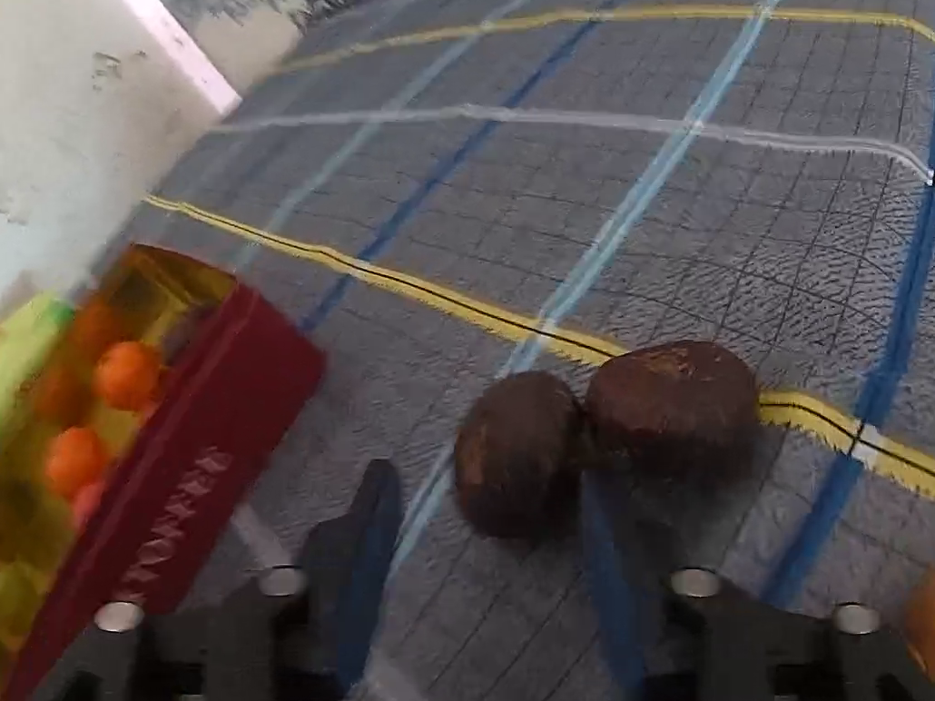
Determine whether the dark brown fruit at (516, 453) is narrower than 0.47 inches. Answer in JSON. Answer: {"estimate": false}
